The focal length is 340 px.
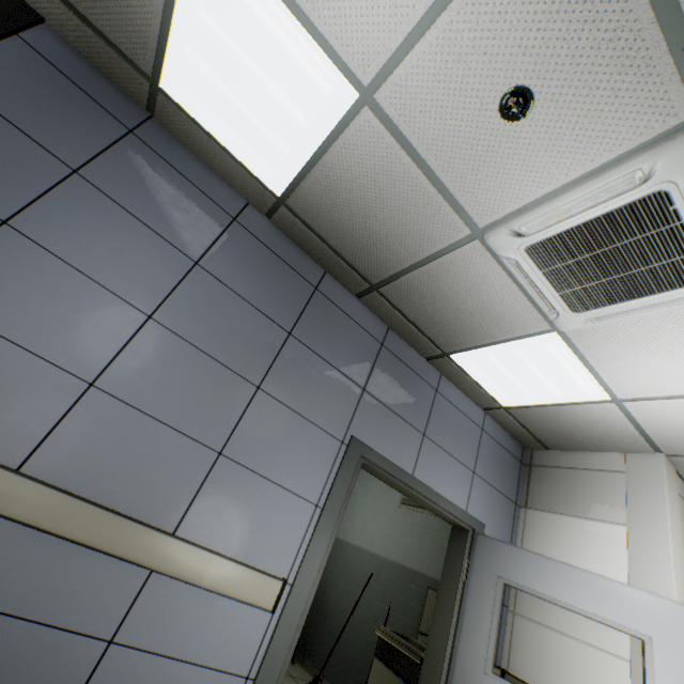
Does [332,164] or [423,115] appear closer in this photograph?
[423,115]

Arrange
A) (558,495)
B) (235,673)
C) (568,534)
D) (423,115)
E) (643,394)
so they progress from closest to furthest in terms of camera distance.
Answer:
1. (423,115)
2. (235,673)
3. (643,394)
4. (568,534)
5. (558,495)

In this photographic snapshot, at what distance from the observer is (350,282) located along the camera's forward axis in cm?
297

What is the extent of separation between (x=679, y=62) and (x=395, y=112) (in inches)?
43.0

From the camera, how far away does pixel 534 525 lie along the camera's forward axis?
367 centimetres

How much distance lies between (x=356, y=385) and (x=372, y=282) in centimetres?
87

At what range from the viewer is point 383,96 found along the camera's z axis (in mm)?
1713

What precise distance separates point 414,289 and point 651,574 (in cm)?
304

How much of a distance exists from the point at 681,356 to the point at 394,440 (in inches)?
82.0

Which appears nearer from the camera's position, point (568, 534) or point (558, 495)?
point (568, 534)

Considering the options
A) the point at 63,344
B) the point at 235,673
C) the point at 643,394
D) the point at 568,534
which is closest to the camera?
the point at 63,344

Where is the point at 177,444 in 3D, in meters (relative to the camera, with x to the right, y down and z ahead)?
(-0.98, 0.61, 2.04)

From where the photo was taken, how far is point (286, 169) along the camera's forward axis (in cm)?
228

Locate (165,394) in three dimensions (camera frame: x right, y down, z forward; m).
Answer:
(-1.06, 0.32, 2.05)

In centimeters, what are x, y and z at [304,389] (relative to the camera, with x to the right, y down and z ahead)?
(-29, 36, 260)

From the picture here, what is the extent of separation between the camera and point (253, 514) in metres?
2.20

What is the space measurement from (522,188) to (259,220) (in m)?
1.84

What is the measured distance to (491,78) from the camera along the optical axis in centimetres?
149

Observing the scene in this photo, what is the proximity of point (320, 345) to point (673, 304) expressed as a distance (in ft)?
7.34

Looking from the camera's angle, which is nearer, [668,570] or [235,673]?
[235,673]

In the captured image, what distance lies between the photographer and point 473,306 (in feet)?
8.61

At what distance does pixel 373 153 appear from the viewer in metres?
1.97

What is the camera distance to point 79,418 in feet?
5.89
